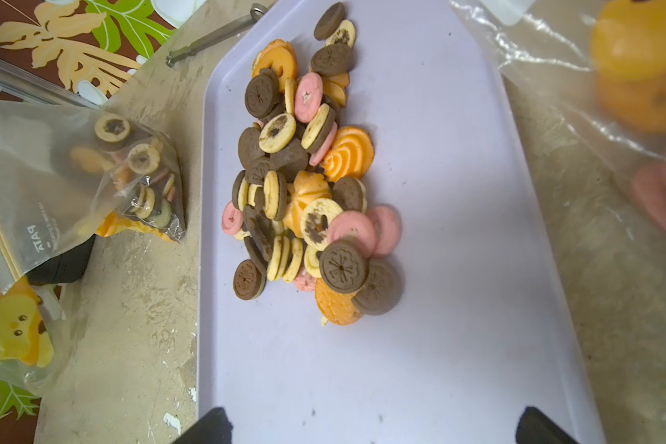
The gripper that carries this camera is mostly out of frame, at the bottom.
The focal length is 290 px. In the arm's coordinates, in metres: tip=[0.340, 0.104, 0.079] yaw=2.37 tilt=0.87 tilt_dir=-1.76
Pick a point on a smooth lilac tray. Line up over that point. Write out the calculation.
Smooth lilac tray: pixel (408, 382)
Going straight down, the gripper lands at: (443, 392)
Error right in the picture: about -0.020 m
Error up in the picture: about 0.002 m
Picture right, in the arm's axes = (cos(yaw), sin(yaw)) = (cos(2.37), sin(2.37)) = (-0.717, 0.697)
Picture up, in the arm's axes = (-sin(yaw), cos(yaw)) = (-0.697, -0.717)
Move = error right * picture right + error up * picture up = -0.020 * (-0.717, 0.697) + 0.002 * (-0.697, -0.717) = (0.013, -0.015) m
Target = tip + move = (0.340, 0.104) + (0.013, -0.015) = (0.353, 0.089) m
Distance to move = sqrt(0.013^2 + (-0.015)^2) = 0.01985 m
Lined up to begin with (within 0.02 m)? 0.01985 < 0.02, so yes
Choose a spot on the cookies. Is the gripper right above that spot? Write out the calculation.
Cookies: pixel (308, 176)
Going straight down, the gripper lands at: (443, 392)
Error right in the picture: about -0.078 m
Error up in the picture: about 0.119 m
Picture right, in the arm's axes = (cos(yaw), sin(yaw)) = (cos(2.37), sin(2.37)) = (-0.717, 0.697)
Picture up, in the arm's axes = (-sin(yaw), cos(yaw)) = (-0.697, -0.717)
Move = error right * picture right + error up * picture up = -0.078 * (-0.717, 0.697) + 0.119 * (-0.697, -0.717) = (-0.027, -0.140) m
Target = tip + move = (0.340, 0.104) + (-0.027, -0.140) = (0.313, -0.036) m
Distance to move = sqrt((-0.027)^2 + (-0.140)^2) = 0.143 m
Lined up (within 0.02 m)? 0.143 >= 0.02, so no
